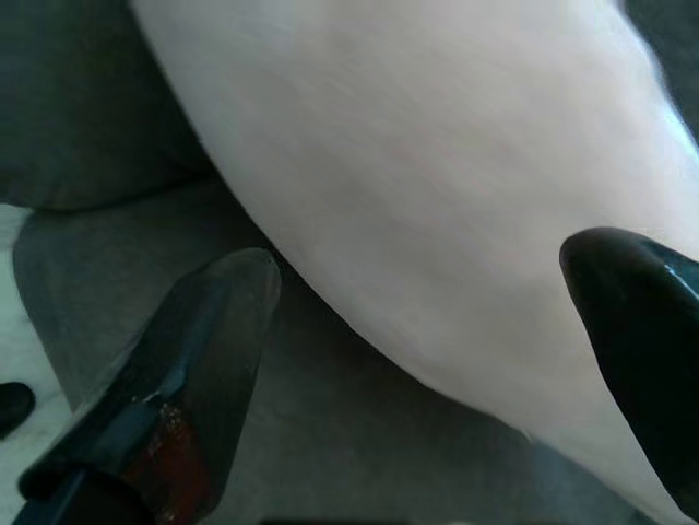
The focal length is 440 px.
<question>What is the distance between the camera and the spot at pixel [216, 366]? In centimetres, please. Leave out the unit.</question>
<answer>6.5</answer>
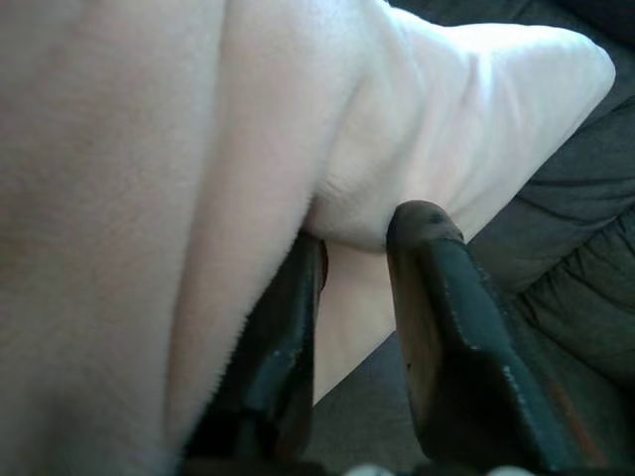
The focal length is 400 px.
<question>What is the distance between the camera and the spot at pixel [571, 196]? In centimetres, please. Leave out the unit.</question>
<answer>48.6</answer>
